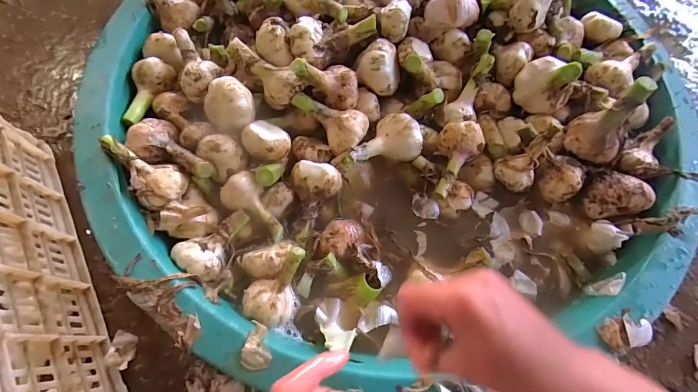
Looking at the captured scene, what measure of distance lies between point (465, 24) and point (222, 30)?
1.092 feet

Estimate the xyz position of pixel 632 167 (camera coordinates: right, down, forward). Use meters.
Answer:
(0.333, -0.033, 0.417)

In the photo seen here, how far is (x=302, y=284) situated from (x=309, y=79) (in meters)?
0.23

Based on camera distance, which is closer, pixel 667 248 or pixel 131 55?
pixel 667 248

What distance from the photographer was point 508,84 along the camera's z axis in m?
0.47

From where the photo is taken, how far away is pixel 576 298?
38.0 centimetres

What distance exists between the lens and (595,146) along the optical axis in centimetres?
41.0

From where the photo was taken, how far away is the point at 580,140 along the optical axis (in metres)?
0.42

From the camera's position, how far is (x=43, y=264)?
470 mm

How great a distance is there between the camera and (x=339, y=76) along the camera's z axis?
0.43 meters

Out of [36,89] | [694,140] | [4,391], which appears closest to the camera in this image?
[4,391]

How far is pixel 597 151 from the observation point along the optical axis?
412 mm

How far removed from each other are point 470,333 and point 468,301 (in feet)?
0.07

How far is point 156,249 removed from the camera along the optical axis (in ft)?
1.17

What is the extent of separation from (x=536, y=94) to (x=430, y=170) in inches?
6.61

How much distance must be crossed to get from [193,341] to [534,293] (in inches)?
13.71

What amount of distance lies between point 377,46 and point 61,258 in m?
0.54

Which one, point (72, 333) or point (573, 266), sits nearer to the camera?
point (573, 266)

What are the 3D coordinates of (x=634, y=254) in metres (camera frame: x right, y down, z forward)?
(0.306, 0.063, 0.380)

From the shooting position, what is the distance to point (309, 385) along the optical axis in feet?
0.69

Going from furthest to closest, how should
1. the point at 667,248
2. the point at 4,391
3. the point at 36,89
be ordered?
the point at 36,89, the point at 667,248, the point at 4,391

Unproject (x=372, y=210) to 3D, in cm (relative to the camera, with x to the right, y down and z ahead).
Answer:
(2.8, 1.8, 41.9)

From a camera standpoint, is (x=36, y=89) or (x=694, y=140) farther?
(x=36, y=89)
